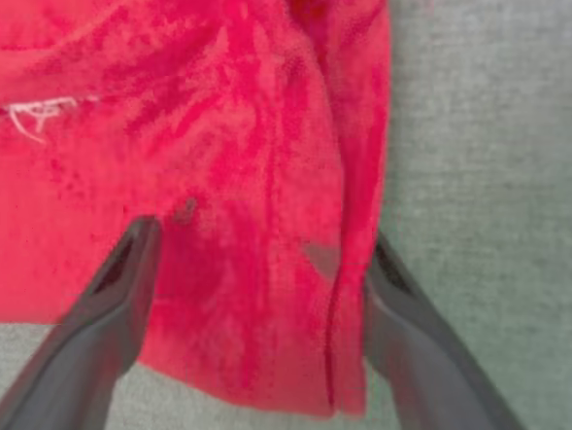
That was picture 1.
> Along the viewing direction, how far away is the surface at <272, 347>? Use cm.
11.3
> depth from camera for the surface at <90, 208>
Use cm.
12.4
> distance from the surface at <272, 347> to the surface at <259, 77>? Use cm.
6.3
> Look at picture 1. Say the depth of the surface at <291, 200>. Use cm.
10.5
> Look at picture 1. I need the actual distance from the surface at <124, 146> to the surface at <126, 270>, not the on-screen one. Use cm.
4.5
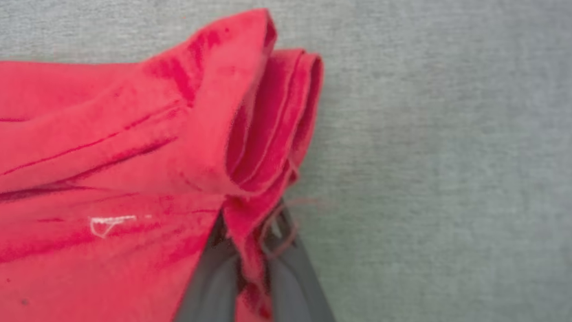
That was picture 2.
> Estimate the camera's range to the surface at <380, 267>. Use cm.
13.2
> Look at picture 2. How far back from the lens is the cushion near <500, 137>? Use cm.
13.2
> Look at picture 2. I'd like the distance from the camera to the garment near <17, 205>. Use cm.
14.0
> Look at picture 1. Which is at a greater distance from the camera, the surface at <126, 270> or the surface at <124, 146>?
surface at <124, 146>
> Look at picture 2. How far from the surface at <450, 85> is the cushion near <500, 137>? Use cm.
2.7
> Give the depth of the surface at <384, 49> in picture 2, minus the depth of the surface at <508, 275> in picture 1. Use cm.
3.4
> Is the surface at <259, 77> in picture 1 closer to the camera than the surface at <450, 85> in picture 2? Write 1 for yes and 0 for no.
1
